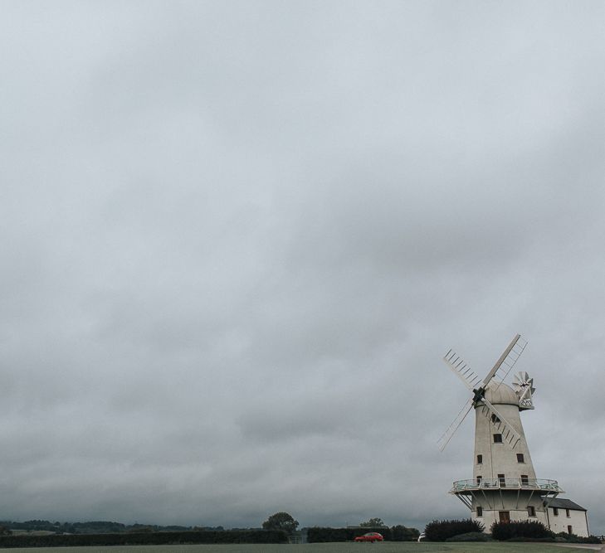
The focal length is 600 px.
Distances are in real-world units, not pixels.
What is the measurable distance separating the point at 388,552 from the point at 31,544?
139 ft

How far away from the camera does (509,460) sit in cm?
6109

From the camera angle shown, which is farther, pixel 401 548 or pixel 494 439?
pixel 494 439

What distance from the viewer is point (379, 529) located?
63062 mm

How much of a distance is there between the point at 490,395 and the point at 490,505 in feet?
37.1

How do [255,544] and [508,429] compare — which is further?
[508,429]

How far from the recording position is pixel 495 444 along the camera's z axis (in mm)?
62344

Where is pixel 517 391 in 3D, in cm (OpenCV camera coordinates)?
(2400, 1288, 6694)

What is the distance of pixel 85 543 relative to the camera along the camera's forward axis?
57.4m

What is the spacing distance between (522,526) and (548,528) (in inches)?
320

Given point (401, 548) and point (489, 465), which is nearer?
point (401, 548)

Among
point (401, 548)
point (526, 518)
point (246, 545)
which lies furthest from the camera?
point (526, 518)

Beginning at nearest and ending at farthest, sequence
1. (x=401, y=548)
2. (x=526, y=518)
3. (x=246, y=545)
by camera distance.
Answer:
(x=401, y=548) < (x=246, y=545) < (x=526, y=518)

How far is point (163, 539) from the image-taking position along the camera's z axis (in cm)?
5744

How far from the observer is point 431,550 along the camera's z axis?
34.3m

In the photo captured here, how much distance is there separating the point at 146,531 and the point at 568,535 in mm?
41160

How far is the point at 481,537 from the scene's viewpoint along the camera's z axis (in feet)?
166

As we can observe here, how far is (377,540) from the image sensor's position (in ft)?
190

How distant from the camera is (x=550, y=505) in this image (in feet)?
210

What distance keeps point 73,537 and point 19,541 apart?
5585mm

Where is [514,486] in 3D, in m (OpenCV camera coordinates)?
(20.76, 20.52, 58.59)

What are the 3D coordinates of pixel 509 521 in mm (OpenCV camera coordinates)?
(19639, 23174, 56750)

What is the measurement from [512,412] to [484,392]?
350 cm
